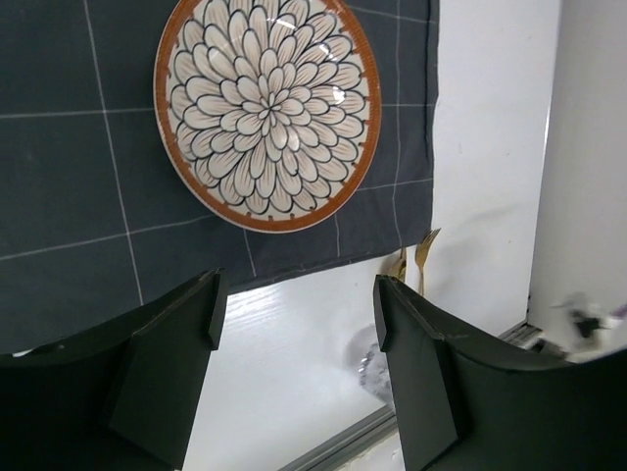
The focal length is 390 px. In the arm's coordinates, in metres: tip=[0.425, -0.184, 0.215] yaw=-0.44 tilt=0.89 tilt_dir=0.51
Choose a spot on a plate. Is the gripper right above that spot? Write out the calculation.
Plate: pixel (268, 90)
Where the gripper would land: (165, 221)
Error right in the picture ≈ 0.091 m
Error up in the picture ≈ 0.106 m
Picture right, in the arm's axes = (cos(yaw), sin(yaw)) = (cos(-0.44), sin(-0.44)) = (0.905, -0.426)
Picture up, in the arm's axes = (-sin(yaw), cos(yaw)) = (0.426, 0.905)
Move = error right × picture right + error up × picture up = 0.091 × (0.905, -0.426) + 0.106 × (0.426, 0.905) = (0.128, 0.057) m
Target = tip + move = (0.425, -0.184) + (0.128, 0.057) = (0.553, -0.127) m
Distance to move = √(0.128² + 0.057²) = 0.140 m
Lined up (within 0.02 m)? 0.140 ≥ 0.02, so no
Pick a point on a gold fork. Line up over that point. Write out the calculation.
Gold fork: pixel (423, 249)
Where the gripper would land: (165, 221)
Error right in the picture ≈ 0.323 m
Error up in the picture ≈ -0.064 m
Picture right, in the arm's axes = (cos(yaw), sin(yaw)) = (cos(-0.44), sin(-0.44)) = (0.905, -0.426)
Picture up, in the arm's axes = (-sin(yaw), cos(yaw)) = (0.426, 0.905)
Move = error right × picture right + error up × picture up = 0.323 × (0.905, -0.426) + (-0.064) × (0.426, 0.905) = (0.265, -0.196) m
Target = tip + move = (0.425, -0.184) + (0.265, -0.196) = (0.690, -0.380) m
Distance to move = √(0.265² + (-0.196)²) = 0.330 m
Lined up before moving (within 0.02 m)? 0.330 ≥ 0.02, so no
